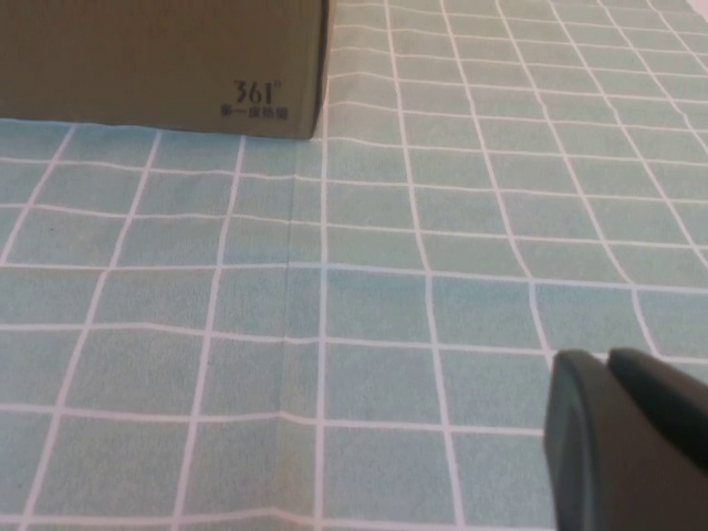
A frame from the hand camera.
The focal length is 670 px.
Out of the surface at (120,61) and the surface at (336,466), the one further from the camera is the surface at (120,61).
Out of the surface at (512,299) and the surface at (429,149), the one further from the camera is the surface at (429,149).
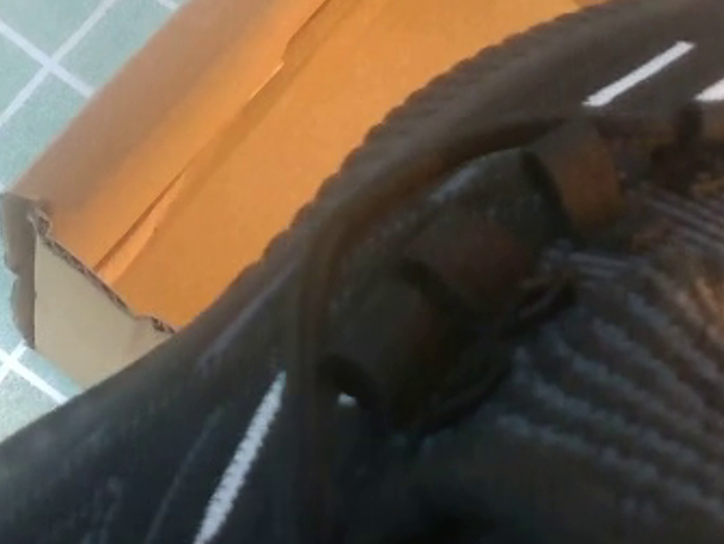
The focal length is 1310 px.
Out of the surface at (61,324) and the surface at (406,42), the one further from the camera is the surface at (406,42).
Out of the surface at (272,183) and the surface at (87,356), the one further from the camera is the surface at (272,183).
